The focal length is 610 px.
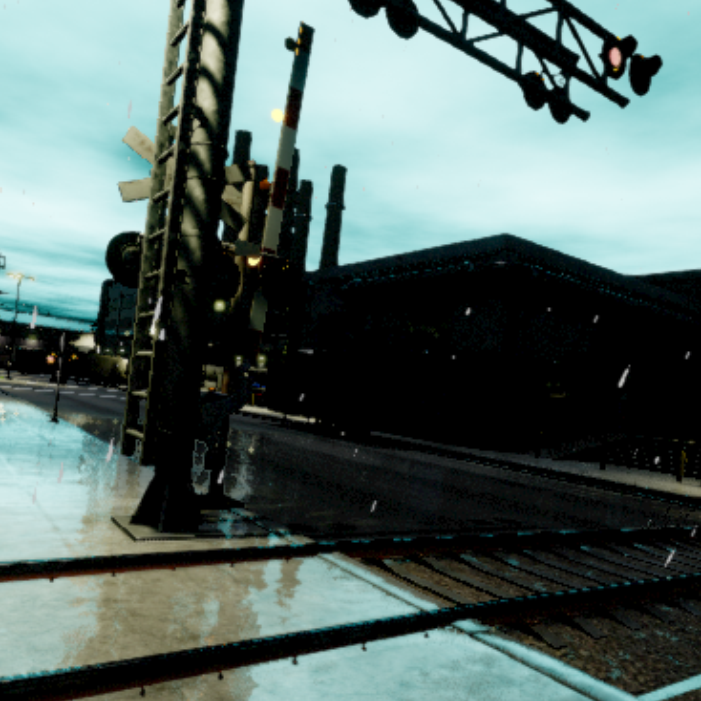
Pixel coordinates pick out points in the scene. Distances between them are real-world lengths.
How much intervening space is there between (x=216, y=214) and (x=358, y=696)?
5512 millimetres

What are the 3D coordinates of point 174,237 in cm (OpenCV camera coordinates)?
(-198, -123, 680)

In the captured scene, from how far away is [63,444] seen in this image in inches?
544

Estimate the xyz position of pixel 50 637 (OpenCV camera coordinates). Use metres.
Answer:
(-2.05, 1.96, 3.90)

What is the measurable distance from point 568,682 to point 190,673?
2.62 m

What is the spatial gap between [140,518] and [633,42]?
35.4 feet

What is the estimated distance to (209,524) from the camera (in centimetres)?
769

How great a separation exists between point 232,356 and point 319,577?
159 inches

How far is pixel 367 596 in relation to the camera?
5.61 metres

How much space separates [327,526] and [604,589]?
4412 millimetres

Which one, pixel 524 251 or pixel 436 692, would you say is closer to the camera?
pixel 436 692

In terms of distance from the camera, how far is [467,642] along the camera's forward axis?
4.79 m

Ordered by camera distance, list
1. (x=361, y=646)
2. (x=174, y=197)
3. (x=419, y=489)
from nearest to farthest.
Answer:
(x=361, y=646) → (x=174, y=197) → (x=419, y=489)

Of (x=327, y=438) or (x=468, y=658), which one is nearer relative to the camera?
(x=468, y=658)

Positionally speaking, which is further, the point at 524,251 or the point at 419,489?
the point at 524,251

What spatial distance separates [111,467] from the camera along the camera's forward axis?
11344mm

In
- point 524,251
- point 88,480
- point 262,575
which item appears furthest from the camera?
point 524,251

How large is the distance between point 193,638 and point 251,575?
1620 mm

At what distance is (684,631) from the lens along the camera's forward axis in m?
6.38

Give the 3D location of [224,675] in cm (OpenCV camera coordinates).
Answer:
(-81, 208, 371)

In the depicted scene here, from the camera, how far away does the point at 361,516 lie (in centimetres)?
1082

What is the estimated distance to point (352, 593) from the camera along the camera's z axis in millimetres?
5663

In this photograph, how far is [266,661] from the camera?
397 cm
